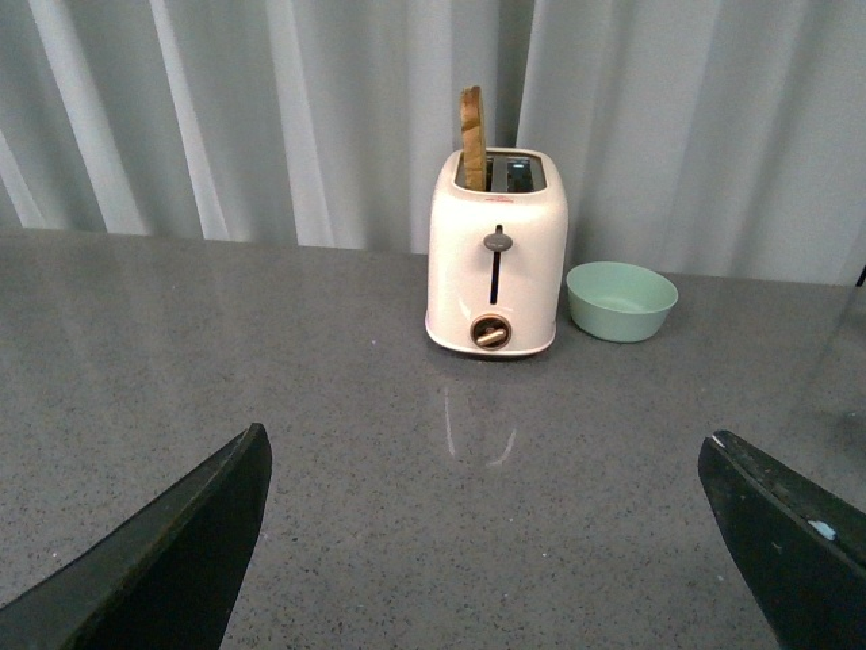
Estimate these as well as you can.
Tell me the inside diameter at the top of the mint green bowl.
12.3 cm.
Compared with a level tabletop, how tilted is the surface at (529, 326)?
90°.
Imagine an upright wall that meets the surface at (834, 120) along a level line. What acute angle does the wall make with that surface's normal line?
89°.
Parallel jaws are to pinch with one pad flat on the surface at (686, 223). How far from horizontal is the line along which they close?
2°.
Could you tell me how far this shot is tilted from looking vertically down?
59°.
